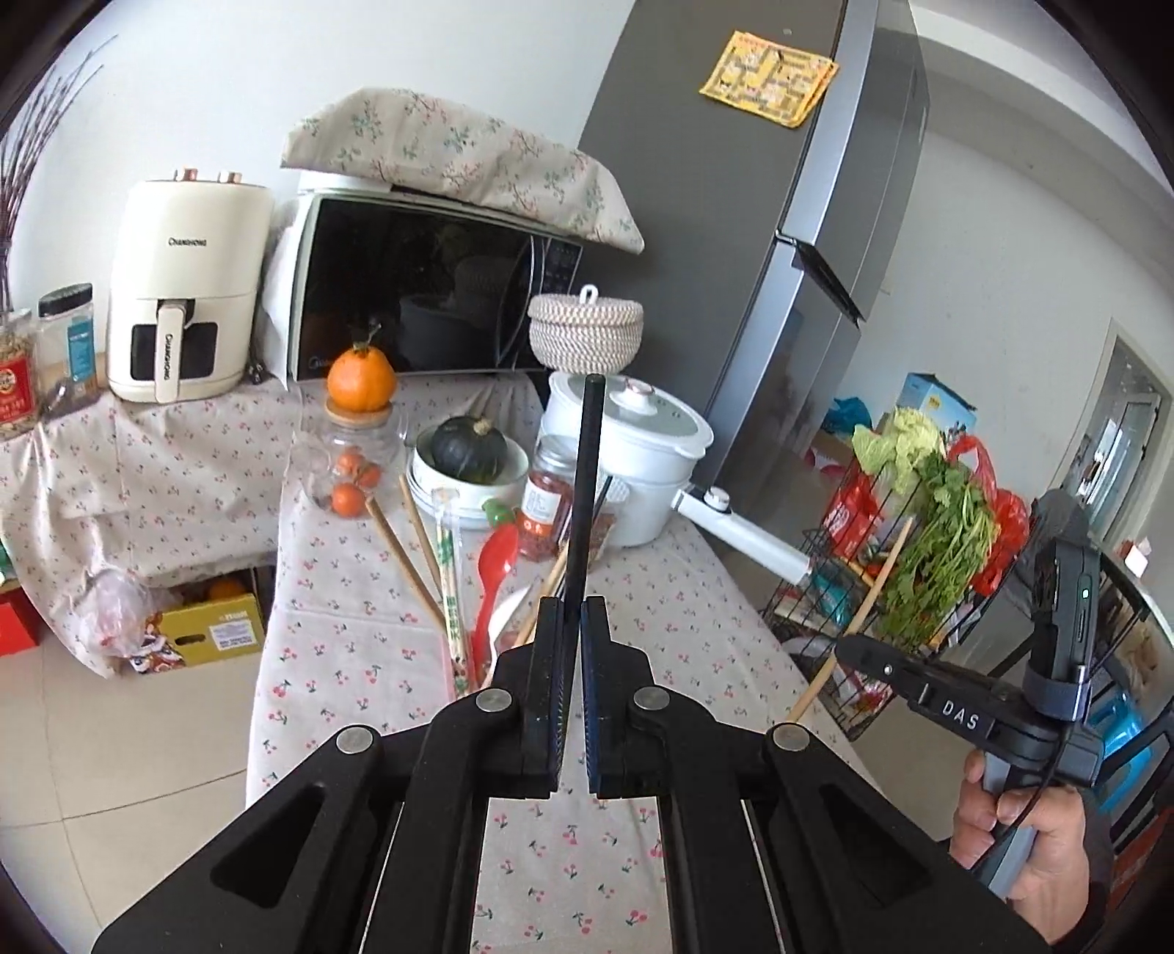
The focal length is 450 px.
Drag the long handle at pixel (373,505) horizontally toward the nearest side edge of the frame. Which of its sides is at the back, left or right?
right
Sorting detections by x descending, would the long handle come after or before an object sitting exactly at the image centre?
after
